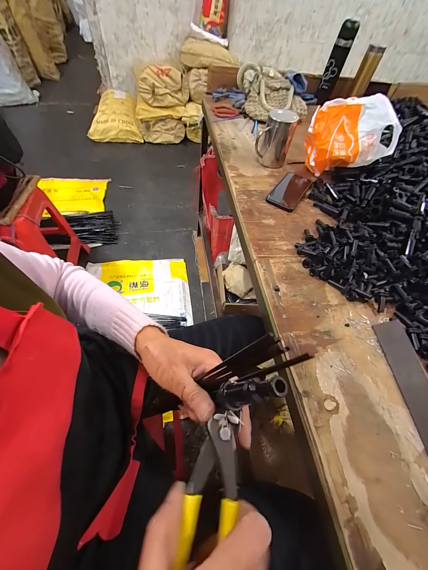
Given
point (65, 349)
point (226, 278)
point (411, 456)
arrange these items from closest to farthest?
point (65, 349) < point (411, 456) < point (226, 278)

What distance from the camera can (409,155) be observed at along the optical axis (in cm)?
66.3

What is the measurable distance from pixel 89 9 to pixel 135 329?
2722 millimetres

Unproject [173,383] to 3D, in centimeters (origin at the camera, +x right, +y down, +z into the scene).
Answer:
(-4.1, 9.9, 22.5)

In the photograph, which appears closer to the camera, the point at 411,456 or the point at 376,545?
the point at 376,545

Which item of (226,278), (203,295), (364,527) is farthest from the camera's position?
(203,295)

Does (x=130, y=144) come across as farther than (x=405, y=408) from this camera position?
Yes

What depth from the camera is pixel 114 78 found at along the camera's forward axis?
2.060 metres

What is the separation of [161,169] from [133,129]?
436 mm

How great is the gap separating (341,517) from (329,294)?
0.317 m

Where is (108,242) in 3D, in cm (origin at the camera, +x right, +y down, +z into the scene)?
(-64.3, -25.4, 139.2)

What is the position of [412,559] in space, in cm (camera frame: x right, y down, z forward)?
(21.4, 29.9, 24.4)

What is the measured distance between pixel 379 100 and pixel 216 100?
594 mm

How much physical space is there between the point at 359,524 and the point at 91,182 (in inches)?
79.28

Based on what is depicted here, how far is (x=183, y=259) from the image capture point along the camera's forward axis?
1382 millimetres

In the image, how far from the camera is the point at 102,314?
1.029 feet

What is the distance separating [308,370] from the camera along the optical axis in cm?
35.4

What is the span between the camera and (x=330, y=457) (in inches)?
11.49

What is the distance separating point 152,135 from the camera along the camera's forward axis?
79.96 inches

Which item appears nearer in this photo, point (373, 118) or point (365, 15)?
point (373, 118)

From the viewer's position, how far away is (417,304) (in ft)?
1.418

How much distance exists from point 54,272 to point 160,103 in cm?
207.2

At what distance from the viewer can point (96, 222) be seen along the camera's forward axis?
4.626 feet
